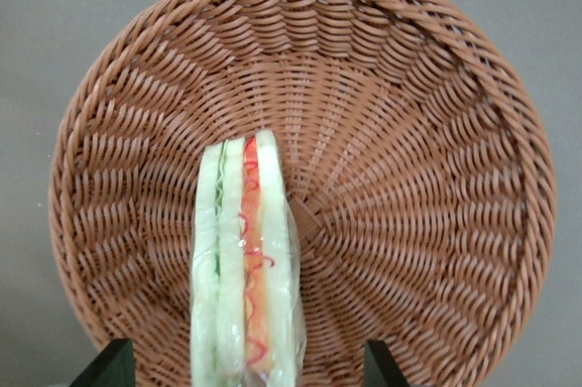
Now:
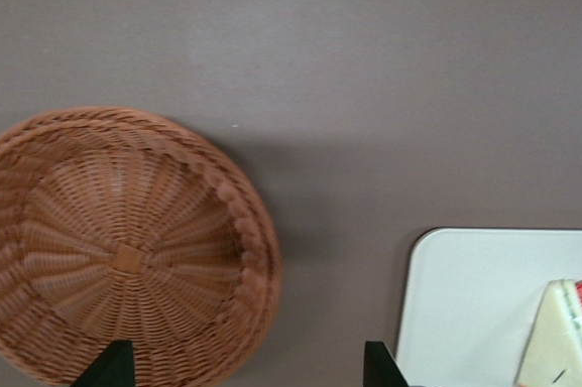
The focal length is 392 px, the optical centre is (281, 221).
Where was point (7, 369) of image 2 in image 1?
[43, 302]
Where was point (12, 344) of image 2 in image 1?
[84, 273]
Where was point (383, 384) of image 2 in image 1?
on the gripper
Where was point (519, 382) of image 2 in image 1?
out of view
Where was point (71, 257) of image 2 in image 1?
hidden
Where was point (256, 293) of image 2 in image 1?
[454, 346]
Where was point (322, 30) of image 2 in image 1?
out of view
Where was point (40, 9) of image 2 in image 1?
out of view
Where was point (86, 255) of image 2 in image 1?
hidden
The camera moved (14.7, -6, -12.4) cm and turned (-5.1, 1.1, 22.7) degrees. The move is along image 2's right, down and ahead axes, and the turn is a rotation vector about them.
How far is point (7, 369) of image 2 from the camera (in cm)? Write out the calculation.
Match in image 1: (43, 302)
Lens distortion: small
Without the rotation = (43, 302) rotated by (5.1, -1.1, -22.7) degrees = (81, 353)
Disparity in x = 81 - 7 = 74 px
Pixels from centre = 81 - 281 = -200 px
Depth = (focal length · move right - pixels from centre · move ahead) / disparity = (392 · 14.7 - (-200) · (-12.4)) / 74 = (5762.4 - 2480) / 74 = 3282.4 / 74 = 44.4 cm
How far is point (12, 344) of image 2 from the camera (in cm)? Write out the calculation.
Match in image 1: (84, 273)
Lens distortion: small
Without the rotation = (84, 273) rotated by (5.1, -1.1, -22.7) degrees = (106, 312)
Disparity in x = 106 - 12 = 94 px
Pixels from centre = 106 - 281 = -175 px
Depth = (focal length · move right - pixels from centre · move ahead) / disparity = (392 · 14.7 - (-175) · (-12.4)) / 94 = (5762.4 - 2170) / 94 = 3592.4 / 94 = 38.2 cm
